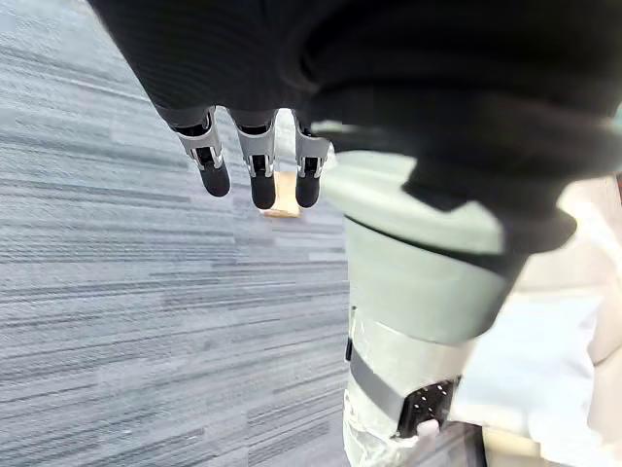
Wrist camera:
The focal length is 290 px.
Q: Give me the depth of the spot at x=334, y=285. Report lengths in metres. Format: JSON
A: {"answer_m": 0.733}
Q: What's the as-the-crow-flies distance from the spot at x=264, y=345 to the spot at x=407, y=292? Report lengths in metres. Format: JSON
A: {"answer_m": 0.594}
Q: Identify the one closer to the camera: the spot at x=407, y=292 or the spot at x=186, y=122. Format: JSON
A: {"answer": "spot at x=407, y=292"}
